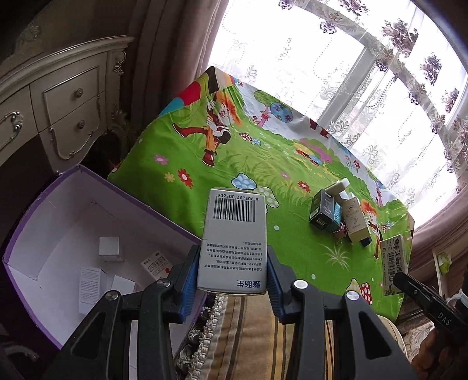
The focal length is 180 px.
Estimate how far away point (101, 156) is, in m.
0.854
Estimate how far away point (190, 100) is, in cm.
33.2
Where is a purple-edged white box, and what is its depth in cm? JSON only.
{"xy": [90, 203], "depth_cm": 30.7}
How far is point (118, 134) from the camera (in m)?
0.591
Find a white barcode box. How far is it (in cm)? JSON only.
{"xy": [233, 255], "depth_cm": 10.0}
